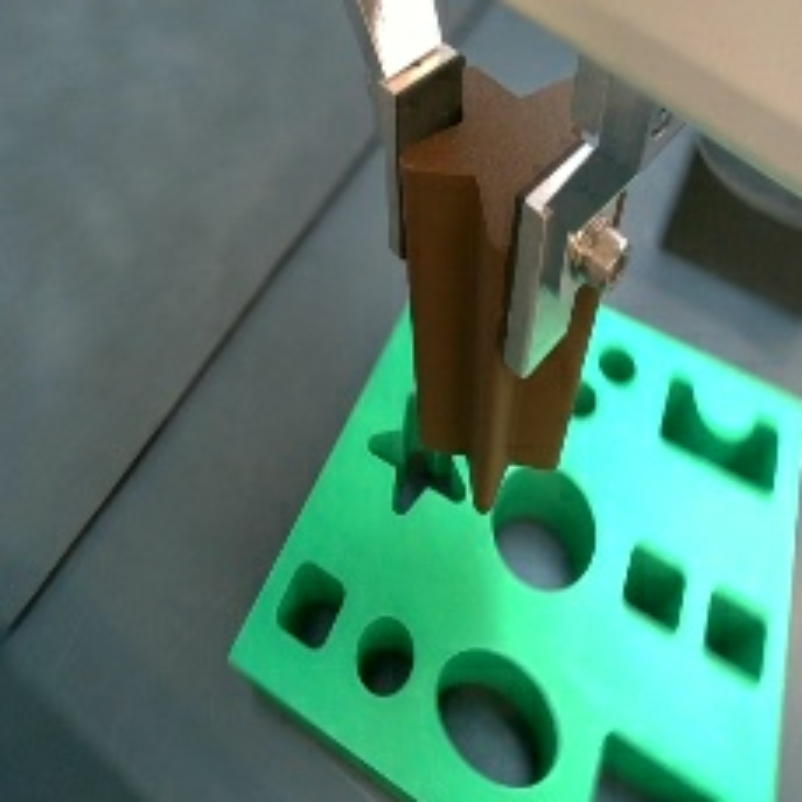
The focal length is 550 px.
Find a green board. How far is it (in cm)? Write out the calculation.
Location: (670, 506)
Endpoints: (282, 553), (788, 592)
Size in pixels = √((788 - 282)² + (592 - 553)²) = 508 px
Physical size ≈ 24.7 cm
Depth = focal length × physical size / size in pixels = 550 × 24.7 / 508 = 26.7 cm
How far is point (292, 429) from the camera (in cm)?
35.4
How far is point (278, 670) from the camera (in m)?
0.243
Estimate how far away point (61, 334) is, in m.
0.313
